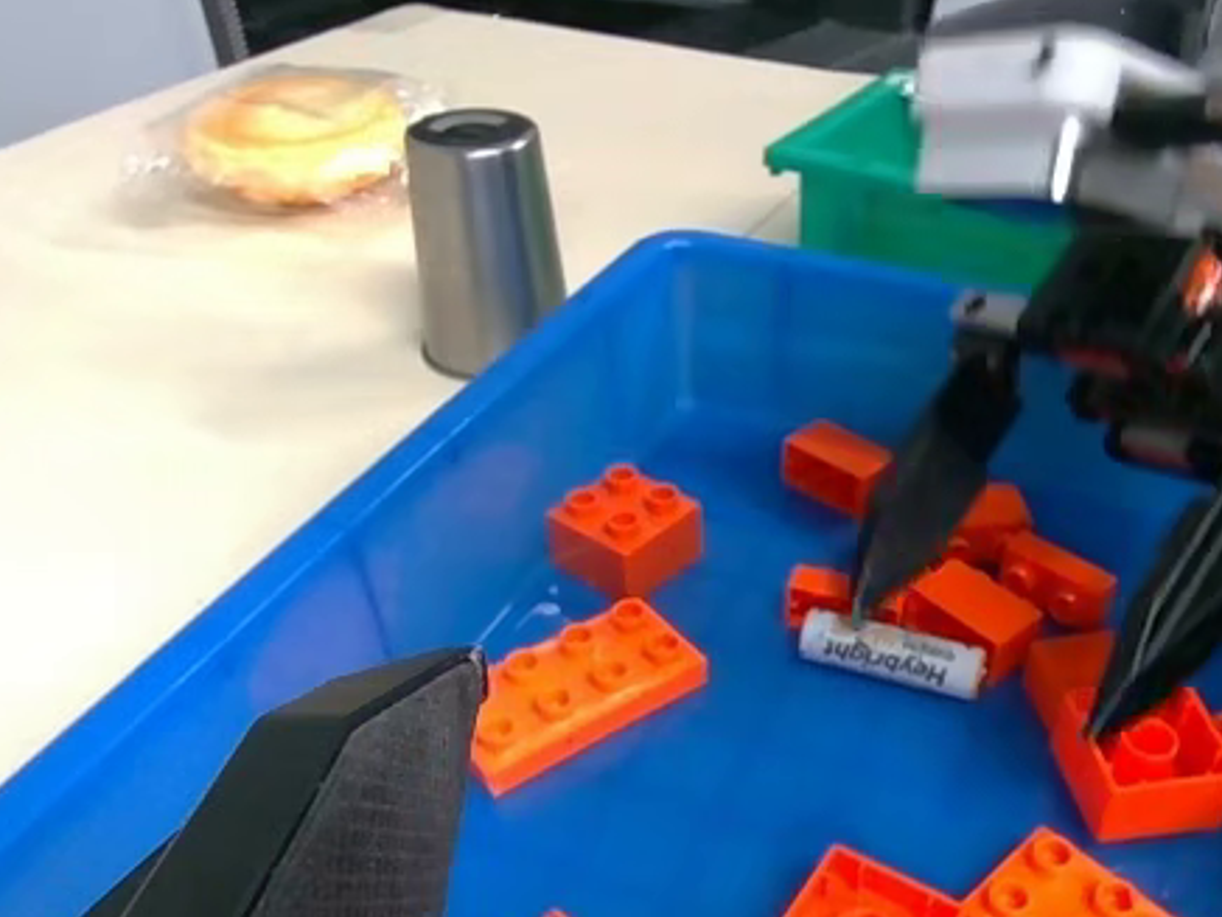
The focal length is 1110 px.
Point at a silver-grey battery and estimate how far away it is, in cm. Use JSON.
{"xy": [477, 189], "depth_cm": 36.4}
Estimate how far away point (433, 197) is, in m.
0.37
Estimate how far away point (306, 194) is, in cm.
50.8
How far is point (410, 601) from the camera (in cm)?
24.9
